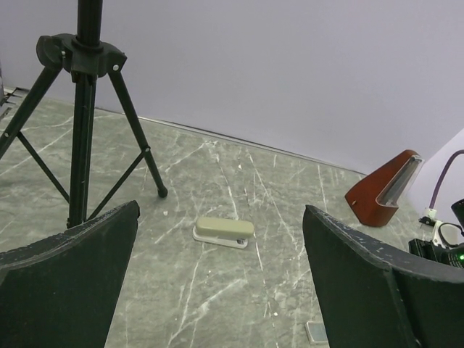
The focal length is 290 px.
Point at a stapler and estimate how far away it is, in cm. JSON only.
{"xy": [226, 232], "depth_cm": 49.7}
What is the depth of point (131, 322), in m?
0.38
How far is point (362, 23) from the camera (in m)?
0.62
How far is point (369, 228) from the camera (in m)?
0.73
